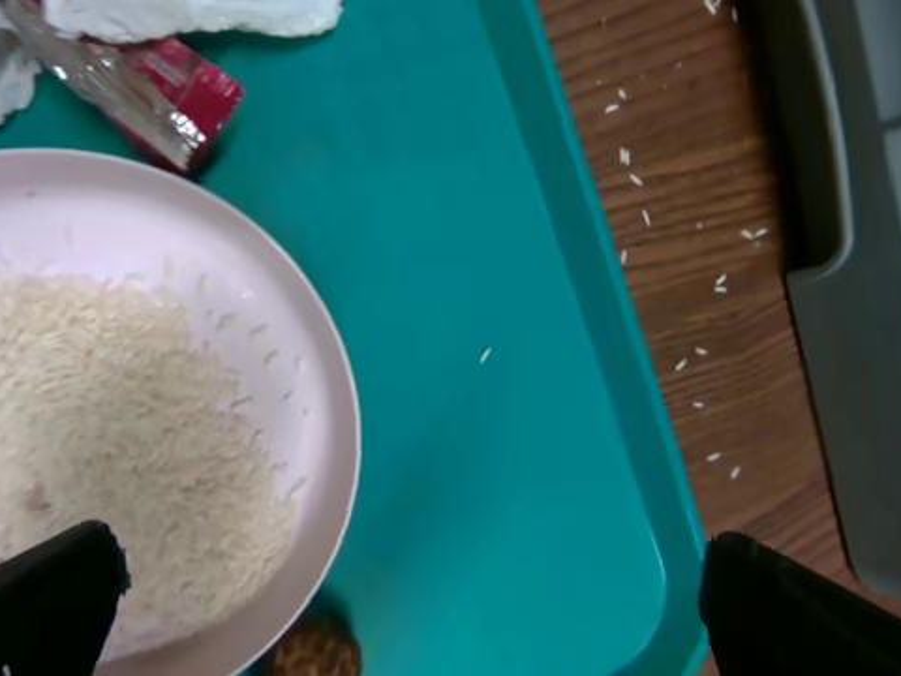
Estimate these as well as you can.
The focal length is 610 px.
<question>Going 8cm along the direction the fingers point: short of the white plate at pixel 49,209 still? (Y/N)</question>
<answer>Y</answer>
<question>how far do the fingers have to go forward to get to the teal tray at pixel 400,160
(Unit: centimeters)</question>
<answer>16.8cm</answer>
<question>In the wrist cam view, is the teal tray at pixel 400,160 up or down from where the gripper points, and by how much? (Unit: centimeters)</question>
<answer>3.1cm up</answer>
<question>How far to the left or right of where the gripper is pointing is the teal tray at pixel 400,160? (Unit: centimeters)</question>
<answer>0.4cm to the left</answer>
<question>how much do i slide the jaws over and up or down so they're lined up on the white plate at pixel 49,209
(Unit: centimeters)</question>
<answer>11.3cm to the left, then 2.6cm up</answer>
